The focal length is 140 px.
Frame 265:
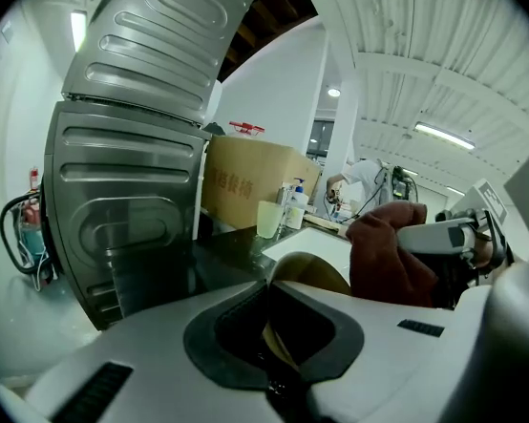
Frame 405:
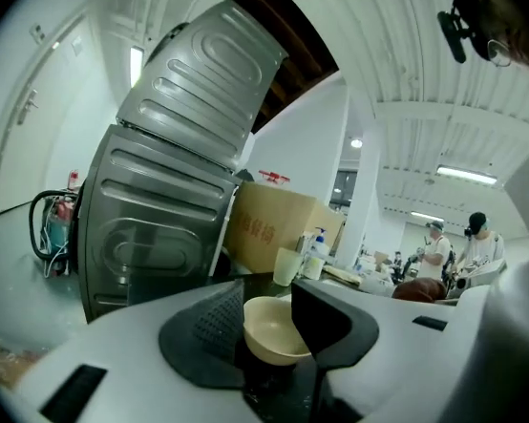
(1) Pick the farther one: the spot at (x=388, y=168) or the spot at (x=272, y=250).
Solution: The spot at (x=388, y=168).
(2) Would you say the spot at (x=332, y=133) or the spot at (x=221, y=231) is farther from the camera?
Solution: The spot at (x=332, y=133).
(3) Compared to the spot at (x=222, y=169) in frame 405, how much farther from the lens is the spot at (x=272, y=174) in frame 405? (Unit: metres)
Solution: 0.338 m.
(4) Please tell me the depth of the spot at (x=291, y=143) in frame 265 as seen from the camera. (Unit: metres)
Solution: 1.135 m.
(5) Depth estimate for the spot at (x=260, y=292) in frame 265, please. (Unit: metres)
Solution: 0.090 m.
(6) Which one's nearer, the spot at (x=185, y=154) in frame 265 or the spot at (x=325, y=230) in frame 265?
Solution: The spot at (x=185, y=154) in frame 265.
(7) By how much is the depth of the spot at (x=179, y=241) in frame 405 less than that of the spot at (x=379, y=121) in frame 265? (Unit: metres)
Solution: 1.969 m.
